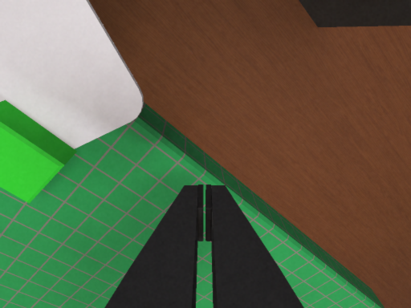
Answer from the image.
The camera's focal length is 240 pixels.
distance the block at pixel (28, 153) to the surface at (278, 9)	819 mm
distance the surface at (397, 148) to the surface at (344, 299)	1047 mm
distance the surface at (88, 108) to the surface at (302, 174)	1025 mm
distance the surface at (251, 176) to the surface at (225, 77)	426 mm
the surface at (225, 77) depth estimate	806 mm
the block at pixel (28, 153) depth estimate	98 mm
